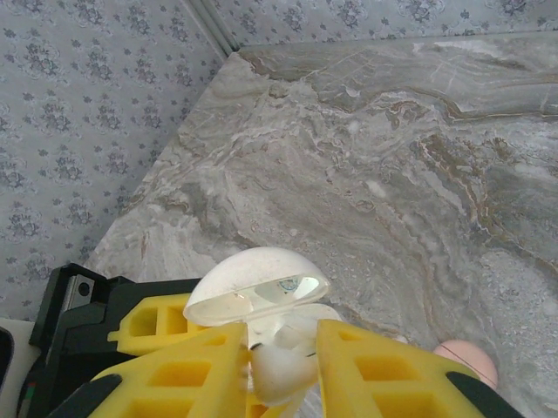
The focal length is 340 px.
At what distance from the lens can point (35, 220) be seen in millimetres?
570

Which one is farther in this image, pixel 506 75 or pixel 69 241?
pixel 69 241

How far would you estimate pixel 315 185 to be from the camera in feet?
1.489

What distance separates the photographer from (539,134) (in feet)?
1.166

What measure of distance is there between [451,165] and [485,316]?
0.167 m

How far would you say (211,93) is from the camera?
689 millimetres

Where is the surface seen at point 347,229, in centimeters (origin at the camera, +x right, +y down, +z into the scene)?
(7.9, 2.4, 40.1)

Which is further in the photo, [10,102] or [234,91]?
[234,91]

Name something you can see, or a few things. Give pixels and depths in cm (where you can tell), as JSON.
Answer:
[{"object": "puck", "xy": [466, 361]}, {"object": "open lid", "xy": [253, 283], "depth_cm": 9.9}]

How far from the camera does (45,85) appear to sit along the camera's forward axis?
53.5 centimetres

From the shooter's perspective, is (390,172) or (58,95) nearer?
(390,172)

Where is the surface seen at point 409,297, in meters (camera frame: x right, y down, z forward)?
(0.127, 0.087, 0.333)

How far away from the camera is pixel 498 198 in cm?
34.2

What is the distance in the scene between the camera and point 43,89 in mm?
533

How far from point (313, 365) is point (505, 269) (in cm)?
28.9

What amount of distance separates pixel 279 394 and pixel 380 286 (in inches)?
10.94

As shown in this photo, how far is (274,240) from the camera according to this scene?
43.8 centimetres

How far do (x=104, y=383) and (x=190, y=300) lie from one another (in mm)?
45
